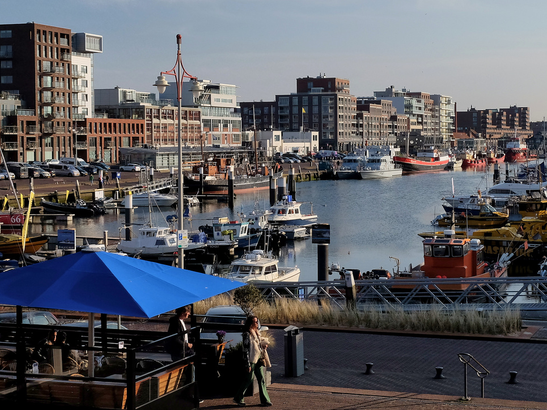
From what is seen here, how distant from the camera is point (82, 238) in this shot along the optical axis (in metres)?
51.7

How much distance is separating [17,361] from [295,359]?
4.77 m

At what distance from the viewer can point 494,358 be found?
50.3 ft

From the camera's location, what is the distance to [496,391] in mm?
12945

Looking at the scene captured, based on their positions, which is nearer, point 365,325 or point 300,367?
point 300,367

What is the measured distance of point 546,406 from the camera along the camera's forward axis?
11880mm

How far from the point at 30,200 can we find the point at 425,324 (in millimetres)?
32635

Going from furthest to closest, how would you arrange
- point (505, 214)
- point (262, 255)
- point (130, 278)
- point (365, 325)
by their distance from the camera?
point (505, 214)
point (262, 255)
point (365, 325)
point (130, 278)

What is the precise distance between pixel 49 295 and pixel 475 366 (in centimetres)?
779

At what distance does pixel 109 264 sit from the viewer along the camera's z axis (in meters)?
11.6

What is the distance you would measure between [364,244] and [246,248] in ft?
34.2

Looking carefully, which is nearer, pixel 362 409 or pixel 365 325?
pixel 362 409

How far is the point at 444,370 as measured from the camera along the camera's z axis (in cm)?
1457

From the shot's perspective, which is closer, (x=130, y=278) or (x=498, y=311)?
(x=130, y=278)

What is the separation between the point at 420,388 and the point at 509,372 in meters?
1.86

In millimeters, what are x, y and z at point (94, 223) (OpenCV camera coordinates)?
(-15741, 1674, 74323)

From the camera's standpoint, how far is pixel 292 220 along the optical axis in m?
64.4

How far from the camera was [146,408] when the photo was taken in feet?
35.7

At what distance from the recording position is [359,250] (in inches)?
2299

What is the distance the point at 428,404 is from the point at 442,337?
18.1 ft

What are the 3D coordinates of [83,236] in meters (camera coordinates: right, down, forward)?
(-12.89, 2.17, 57.28)

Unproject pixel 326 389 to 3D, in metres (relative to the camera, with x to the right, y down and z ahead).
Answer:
(0.85, 2.94, 13.21)

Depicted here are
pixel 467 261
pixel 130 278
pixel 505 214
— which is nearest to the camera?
pixel 130 278
